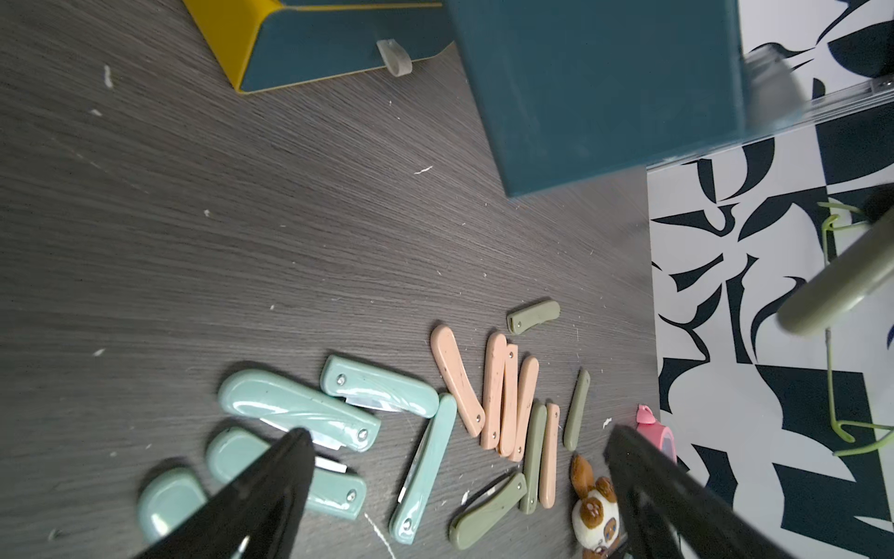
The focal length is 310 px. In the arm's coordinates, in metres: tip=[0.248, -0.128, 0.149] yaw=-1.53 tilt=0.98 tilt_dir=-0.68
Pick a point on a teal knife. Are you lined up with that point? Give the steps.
Teal knife: pixel (262, 394)
Going straight down, the gripper lands at: (304, 395)
Gap right in the image ≈ -0.022 m
Gap up in the image ≈ 0.003 m
Image right, in the arm's axes = (cos(yaw), sin(yaw)) = (cos(-1.53), sin(-1.53)) = (0.041, -0.999)
Image up, in the arm's axes = (-sin(yaw), cos(yaw)) = (0.999, 0.041)
Move = gap right × image right + gap up × image up = -0.022 × (0.041, -0.999) + 0.003 × (0.999, 0.041) = (0.002, 0.022) m
Target = tip + move = (0.248, -0.128) + (0.002, 0.022) = (0.250, -0.106) m
Distance to move = √(0.002² + 0.022²) = 0.022 m
Lined up (within 0.02 m)? 0.022 ≥ 0.02, so no
